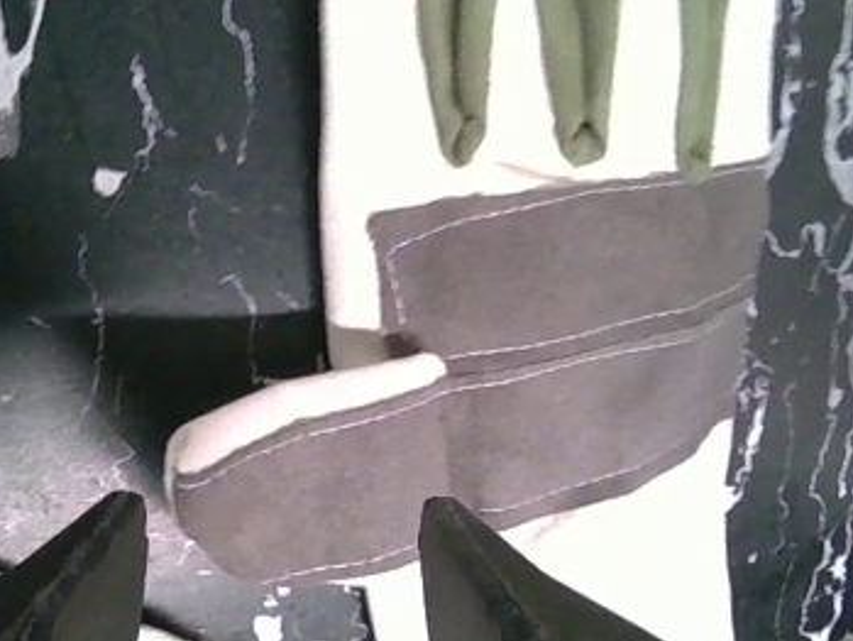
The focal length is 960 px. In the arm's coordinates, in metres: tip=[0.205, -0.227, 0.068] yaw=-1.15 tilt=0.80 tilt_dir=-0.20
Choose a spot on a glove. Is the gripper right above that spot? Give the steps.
Glove: pixel (546, 18)
Going straight down, the gripper lands at: (195, 461)
Gap right in the picture ≈ 0.090 m
Gap up in the picture ≈ 0.084 m
Picture right, in the arm's axes = (cos(yaw), sin(yaw)) = (cos(-1.15), sin(-1.15)) = (0.408, -0.913)
Picture up, in the arm's axes = (-sin(yaw), cos(yaw)) = (0.913, 0.408)
Move = gap right * picture right + gap up * picture up = 0.090 * (0.408, -0.913) + 0.084 * (0.913, 0.408) = (0.113, -0.048) m
Goal = tip + move = (0.205, -0.227) + (0.113, -0.048) = (0.318, -0.275) m
Distance to move = sqrt(0.113^2 + (-0.048)^2) = 0.123 m
Lined up (within 0.02 m)? 0.123 >= 0.02, so no
